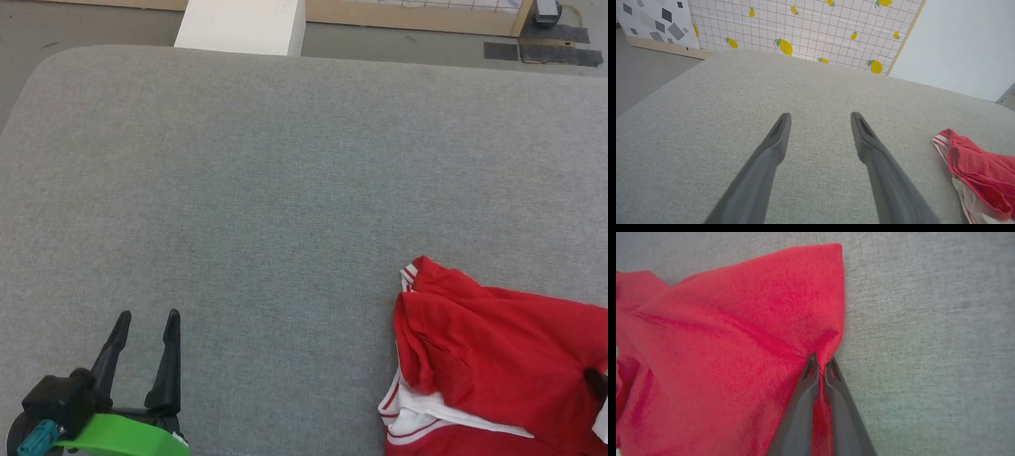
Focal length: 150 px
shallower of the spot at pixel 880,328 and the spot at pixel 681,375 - The spot at pixel 880,328
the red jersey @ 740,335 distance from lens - 4.3 inches
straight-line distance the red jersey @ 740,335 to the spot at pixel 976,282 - 5.6 inches
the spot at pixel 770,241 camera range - 4.1 inches
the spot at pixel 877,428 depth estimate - 3.6 inches
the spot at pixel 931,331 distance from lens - 3.2 inches
